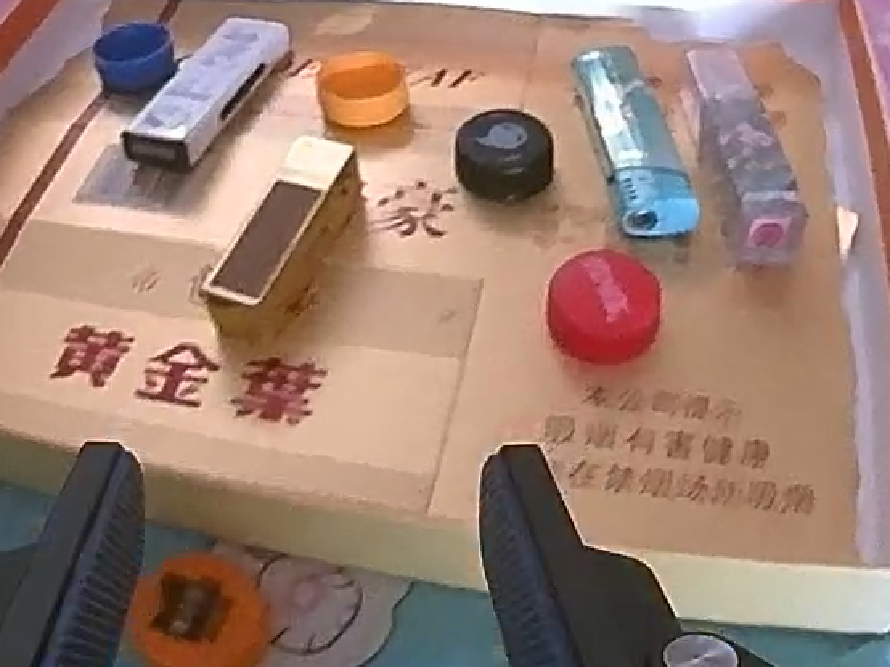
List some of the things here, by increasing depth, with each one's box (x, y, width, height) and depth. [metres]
red bottle cap: [546, 249, 116, 116], 0.240 m
light blue tube: [574, 47, 126, 192], 0.265 m
black bottle cap: [455, 109, 99, 94], 0.285 m
white small box: [120, 18, 171, 152], 0.313 m
orange bottle cap: [316, 51, 92, 78], 0.326 m
blue bottle cap: [92, 21, 85, 74], 0.366 m

